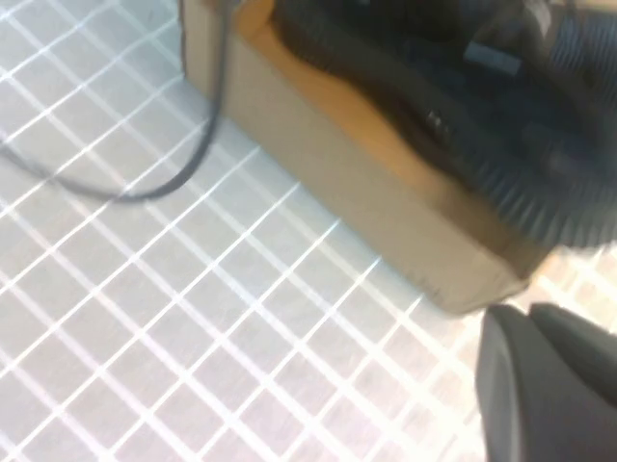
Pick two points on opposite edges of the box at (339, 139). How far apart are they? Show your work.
Physical span ≈ 25.5 cm
Opposite edges: (232, 43), (511, 294)
Span in pixels = √((511 − 232)² + (294 − 43)²) = 375 px
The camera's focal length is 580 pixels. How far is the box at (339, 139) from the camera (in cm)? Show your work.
Depth = focal length × physical span ÷ span in pixels = 580 × 25.5 ÷ 375 = 39.4 cm
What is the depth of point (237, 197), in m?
0.493
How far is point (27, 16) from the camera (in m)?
0.515
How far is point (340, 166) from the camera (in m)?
0.422
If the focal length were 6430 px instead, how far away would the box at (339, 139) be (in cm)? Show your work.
Depth = focal length × physical span ÷ span in pixels = 6430 × 25.5 ÷ 375 = 437.2 cm
